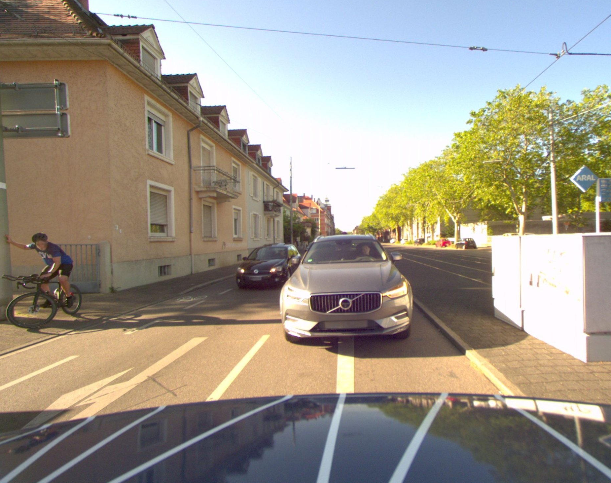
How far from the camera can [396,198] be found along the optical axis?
2835 inches

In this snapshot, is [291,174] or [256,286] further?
[291,174]

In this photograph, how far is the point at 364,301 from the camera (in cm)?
374

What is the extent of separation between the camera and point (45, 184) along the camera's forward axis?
10.3 metres

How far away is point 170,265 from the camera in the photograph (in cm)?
1315

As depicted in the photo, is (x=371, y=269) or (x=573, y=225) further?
(x=573, y=225)

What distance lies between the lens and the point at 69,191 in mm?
10213

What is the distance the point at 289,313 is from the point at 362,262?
2.46 metres

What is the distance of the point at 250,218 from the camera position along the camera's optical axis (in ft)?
77.0

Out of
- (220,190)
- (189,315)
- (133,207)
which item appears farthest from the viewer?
(220,190)

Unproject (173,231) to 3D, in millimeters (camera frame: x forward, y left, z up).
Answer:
(13553, 5448, 408)

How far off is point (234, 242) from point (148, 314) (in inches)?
485

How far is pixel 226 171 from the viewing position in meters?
19.1

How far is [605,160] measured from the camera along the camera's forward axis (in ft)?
69.5

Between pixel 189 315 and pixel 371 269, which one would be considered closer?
pixel 371 269

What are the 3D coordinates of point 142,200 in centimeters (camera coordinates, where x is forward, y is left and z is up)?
(1162, 573, 145)

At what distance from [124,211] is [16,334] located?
5307 mm

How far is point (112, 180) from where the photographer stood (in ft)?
33.9

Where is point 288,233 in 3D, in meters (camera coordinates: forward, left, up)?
(39.07, 1.97, 1.02)

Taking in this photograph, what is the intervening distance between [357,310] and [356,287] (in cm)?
41

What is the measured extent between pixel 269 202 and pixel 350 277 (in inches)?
919

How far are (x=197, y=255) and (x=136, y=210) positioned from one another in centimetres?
460

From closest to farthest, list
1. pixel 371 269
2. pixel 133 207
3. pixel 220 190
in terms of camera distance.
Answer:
pixel 371 269 < pixel 133 207 < pixel 220 190
